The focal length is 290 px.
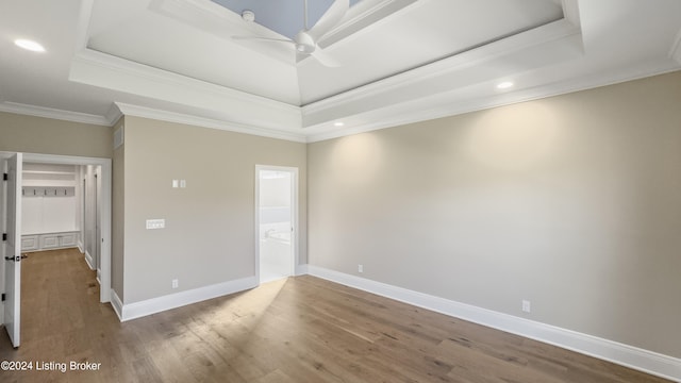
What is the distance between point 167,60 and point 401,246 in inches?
156

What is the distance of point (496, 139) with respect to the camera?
11.7 feet

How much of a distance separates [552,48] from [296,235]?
4.81 m

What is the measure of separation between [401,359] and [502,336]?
1312mm

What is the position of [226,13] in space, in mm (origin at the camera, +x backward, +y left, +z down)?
(-2975, 1161, -1809)

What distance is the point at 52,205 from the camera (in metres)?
8.55

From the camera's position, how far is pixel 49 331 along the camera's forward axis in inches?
137

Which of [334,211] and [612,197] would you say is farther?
[334,211]

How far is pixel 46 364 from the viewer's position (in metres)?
2.81

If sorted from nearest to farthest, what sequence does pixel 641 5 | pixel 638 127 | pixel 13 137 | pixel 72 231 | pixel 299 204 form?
pixel 641 5, pixel 638 127, pixel 13 137, pixel 299 204, pixel 72 231

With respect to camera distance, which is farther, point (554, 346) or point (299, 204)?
point (299, 204)

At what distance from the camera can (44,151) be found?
3928 mm

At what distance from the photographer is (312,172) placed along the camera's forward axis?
235 inches

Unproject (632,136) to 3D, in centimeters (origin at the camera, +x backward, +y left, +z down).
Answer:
(-277, -276, -52)

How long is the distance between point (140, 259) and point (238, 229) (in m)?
1.43

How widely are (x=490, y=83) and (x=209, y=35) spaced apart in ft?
10.1

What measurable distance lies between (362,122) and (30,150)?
4580 mm

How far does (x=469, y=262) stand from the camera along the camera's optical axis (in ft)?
12.4

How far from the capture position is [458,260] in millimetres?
3896

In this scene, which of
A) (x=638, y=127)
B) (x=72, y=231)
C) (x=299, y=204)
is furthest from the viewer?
(x=72, y=231)

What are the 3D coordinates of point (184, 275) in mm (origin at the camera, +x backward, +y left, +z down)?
(-4348, 2313, 1239)

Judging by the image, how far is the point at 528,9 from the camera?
101 inches

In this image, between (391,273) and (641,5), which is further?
(391,273)
